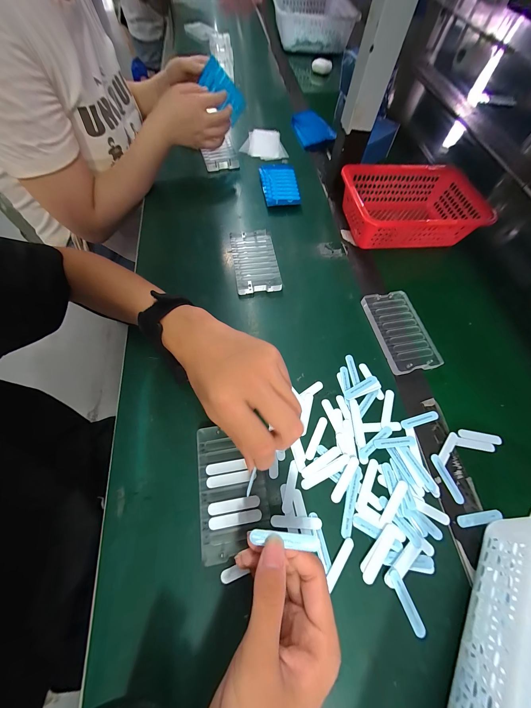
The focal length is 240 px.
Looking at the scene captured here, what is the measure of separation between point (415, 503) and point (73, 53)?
698 millimetres

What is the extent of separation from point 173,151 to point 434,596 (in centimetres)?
71.8

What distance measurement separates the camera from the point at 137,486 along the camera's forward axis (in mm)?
257

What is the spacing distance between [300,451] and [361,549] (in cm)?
10.6

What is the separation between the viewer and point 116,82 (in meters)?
0.413

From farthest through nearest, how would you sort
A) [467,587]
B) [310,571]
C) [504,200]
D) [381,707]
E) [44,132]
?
[504,200] → [44,132] → [467,587] → [381,707] → [310,571]

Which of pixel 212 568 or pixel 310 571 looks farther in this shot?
pixel 212 568

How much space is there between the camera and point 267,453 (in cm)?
17.2

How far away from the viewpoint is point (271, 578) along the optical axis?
0.161 meters

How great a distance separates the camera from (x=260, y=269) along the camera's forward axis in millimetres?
375

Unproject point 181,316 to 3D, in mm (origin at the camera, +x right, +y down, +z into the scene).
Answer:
(-80, -36, 233)

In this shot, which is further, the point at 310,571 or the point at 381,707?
the point at 381,707

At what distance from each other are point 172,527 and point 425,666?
250mm

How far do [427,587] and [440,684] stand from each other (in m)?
0.061

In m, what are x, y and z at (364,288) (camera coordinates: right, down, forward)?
(0.156, -0.104, 0.382)

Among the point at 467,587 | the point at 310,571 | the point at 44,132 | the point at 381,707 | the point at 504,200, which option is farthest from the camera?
the point at 504,200

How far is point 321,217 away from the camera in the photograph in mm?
458

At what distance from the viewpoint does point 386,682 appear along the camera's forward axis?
0.668 ft

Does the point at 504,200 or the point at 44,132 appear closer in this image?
the point at 44,132

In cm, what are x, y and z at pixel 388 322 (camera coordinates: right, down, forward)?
(17.4, -4.4, 34.1)

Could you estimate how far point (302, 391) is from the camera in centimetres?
30.4

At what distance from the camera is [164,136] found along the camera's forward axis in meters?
0.429

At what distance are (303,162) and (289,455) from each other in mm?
583
